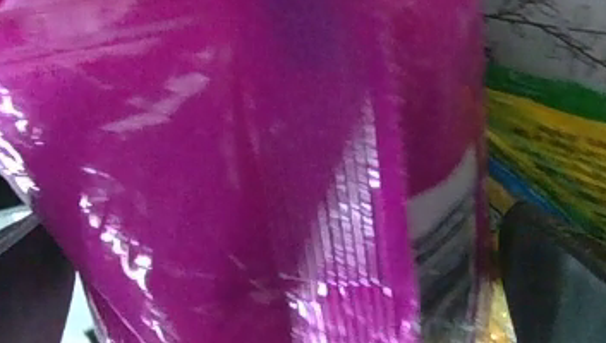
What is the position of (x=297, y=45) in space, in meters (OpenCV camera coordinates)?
(-0.001, -0.016, 0.090)

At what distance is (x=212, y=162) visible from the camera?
0.098 metres

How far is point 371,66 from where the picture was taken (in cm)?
8.9

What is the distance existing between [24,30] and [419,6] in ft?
0.170

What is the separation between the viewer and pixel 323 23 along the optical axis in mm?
88

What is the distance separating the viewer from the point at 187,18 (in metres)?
0.091

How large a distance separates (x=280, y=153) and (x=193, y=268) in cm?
2.2

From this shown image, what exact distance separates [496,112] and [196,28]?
0.090 metres

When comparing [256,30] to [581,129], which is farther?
[581,129]

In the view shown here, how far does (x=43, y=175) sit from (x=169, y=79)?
0.080ft

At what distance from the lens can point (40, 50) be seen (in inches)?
3.76

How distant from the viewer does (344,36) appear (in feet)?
0.290

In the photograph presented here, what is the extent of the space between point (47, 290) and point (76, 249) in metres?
0.025

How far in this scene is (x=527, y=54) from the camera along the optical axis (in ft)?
0.512

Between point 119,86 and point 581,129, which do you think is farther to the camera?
point 581,129

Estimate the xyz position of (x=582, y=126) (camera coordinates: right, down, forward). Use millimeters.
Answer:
(54, -9, 144)

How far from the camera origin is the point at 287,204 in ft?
0.329

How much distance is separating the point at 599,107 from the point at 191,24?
0.289 ft

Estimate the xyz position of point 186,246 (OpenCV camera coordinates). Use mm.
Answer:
(-16, 10, 104)

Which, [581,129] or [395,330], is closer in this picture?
[395,330]

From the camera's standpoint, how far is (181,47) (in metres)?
0.092
